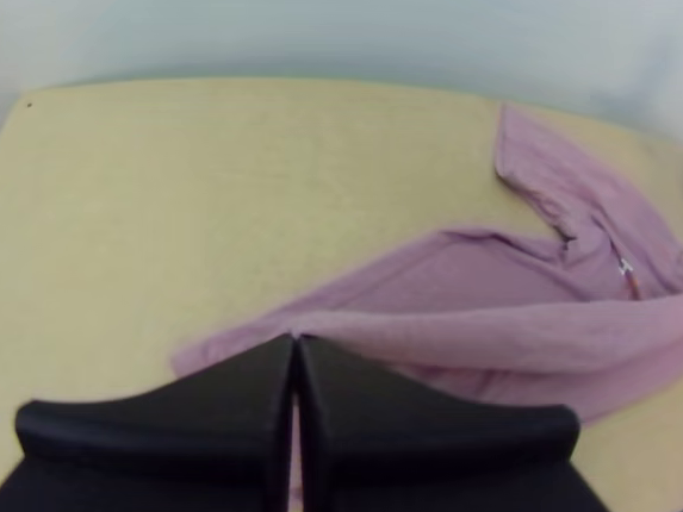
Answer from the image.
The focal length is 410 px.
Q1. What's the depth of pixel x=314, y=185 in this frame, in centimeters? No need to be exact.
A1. Around 36 cm.

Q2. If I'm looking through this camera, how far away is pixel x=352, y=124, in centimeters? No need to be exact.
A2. Estimated at 40 cm.

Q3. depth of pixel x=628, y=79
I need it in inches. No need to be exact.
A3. It's 20 in away.

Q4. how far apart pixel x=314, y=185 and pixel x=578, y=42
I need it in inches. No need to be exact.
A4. I get 17 in.

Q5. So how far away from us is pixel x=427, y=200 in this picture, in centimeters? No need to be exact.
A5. 37 cm.

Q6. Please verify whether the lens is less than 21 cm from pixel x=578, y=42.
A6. No

